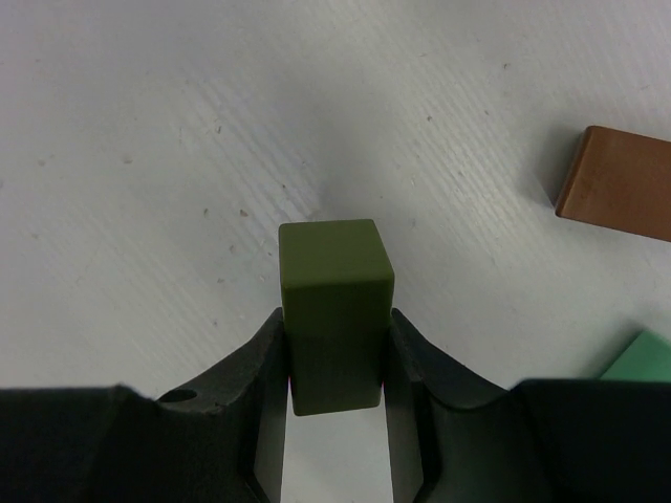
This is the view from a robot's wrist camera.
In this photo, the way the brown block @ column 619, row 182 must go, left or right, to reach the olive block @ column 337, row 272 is left.
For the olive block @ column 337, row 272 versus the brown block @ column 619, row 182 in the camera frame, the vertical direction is down.
